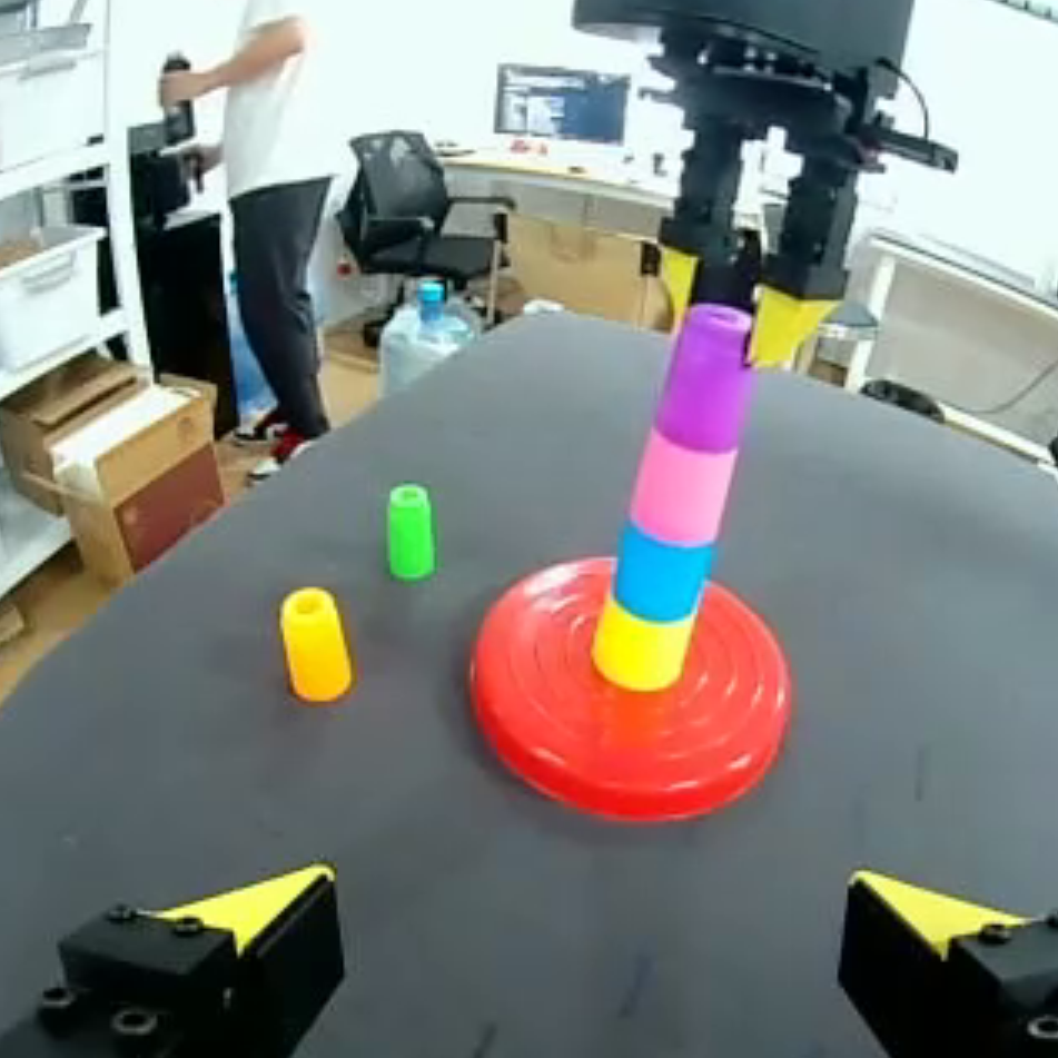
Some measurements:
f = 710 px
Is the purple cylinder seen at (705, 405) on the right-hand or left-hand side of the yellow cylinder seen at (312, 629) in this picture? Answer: Right
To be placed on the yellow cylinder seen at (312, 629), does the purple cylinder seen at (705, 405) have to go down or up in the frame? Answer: Down
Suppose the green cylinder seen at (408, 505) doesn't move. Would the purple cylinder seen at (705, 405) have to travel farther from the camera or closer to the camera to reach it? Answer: Farther
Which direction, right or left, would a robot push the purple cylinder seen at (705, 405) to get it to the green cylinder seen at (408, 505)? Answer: Left
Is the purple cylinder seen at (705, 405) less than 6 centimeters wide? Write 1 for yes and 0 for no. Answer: 1
